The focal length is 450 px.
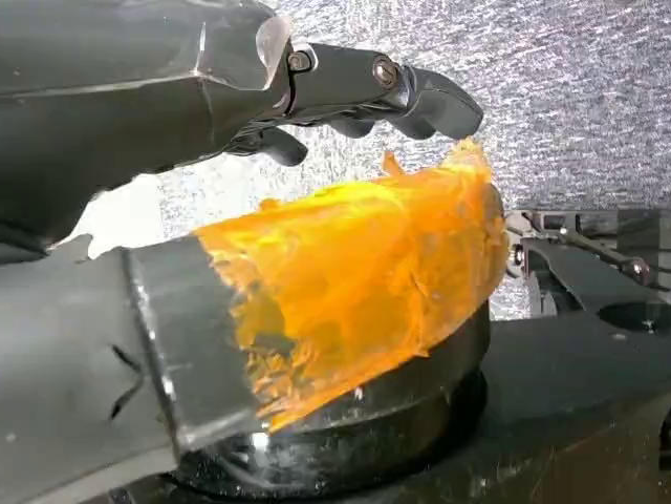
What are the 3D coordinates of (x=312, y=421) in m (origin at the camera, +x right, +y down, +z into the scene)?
(-0.004, 0.031, 0.082)

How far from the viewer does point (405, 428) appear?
8.9cm

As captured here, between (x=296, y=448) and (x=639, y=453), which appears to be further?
(x=639, y=453)

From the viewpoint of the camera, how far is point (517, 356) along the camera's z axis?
0.134m

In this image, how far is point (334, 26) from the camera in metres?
0.473

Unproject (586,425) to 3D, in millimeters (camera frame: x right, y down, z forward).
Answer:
(60, 41, 102)

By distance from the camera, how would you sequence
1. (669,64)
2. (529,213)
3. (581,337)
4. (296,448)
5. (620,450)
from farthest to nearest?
(529,213)
(669,64)
(581,337)
(620,450)
(296,448)

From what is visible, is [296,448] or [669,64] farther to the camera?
[669,64]

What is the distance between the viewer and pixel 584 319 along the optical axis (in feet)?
0.525

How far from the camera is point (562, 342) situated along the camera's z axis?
141mm

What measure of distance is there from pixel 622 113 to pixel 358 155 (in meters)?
0.254

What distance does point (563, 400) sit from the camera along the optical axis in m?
0.108

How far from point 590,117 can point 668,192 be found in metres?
0.080

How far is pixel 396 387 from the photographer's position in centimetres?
8.4

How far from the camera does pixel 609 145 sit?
33.0 centimetres

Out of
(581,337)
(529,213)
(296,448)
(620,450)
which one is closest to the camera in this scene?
(296,448)

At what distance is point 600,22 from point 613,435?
0.328 metres

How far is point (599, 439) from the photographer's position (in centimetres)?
10.3

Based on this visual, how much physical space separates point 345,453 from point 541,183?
346mm

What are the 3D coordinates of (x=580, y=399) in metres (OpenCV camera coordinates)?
(0.061, 0.037, 0.108)

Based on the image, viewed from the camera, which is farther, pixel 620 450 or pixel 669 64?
pixel 669 64

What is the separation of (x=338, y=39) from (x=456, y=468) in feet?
1.538
